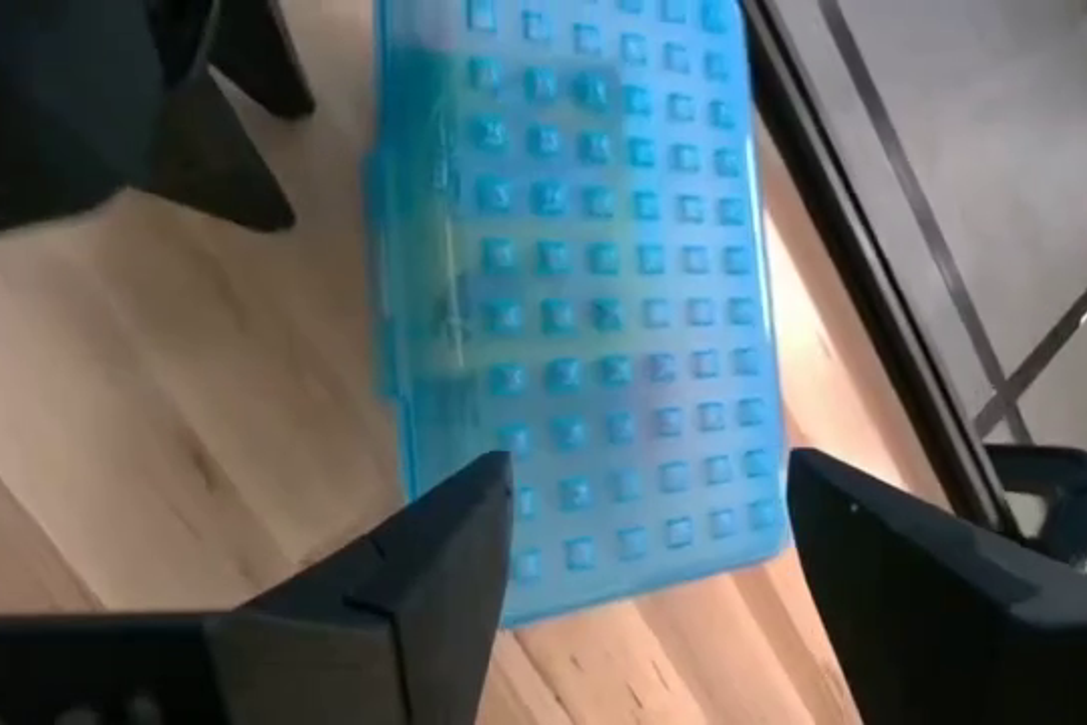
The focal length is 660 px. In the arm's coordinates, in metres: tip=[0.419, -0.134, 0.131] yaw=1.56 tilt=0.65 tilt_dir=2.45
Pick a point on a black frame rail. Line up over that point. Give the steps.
Black frame rail: at (888, 303)
Spot straight below the gripper: (456, 461)
Error right in the image ≈ 0.223 m
Error up in the image ≈ 0.080 m
Image right, in the arm's axes = (cos(yaw), sin(yaw)) = (cos(1.56), sin(1.56)) = (0.011, 1.000)
Image up, in the arm's axes = (-sin(yaw), cos(yaw)) = (-1.000, 0.011)
Move = error right * image right + error up * image up = 0.223 * (0.011, 1.000) + 0.080 * (-1.000, 0.011) = (-0.078, 0.224) m
New position = tip + move = (0.419, -0.134) + (-0.078, 0.224) = (0.341, 0.090) m
Length of the move = sqrt((-0.078)^2 + 0.224^2) = 0.237 m
Lined up to begin with (within 0.02 m)? 0.237 >= 0.02, so no
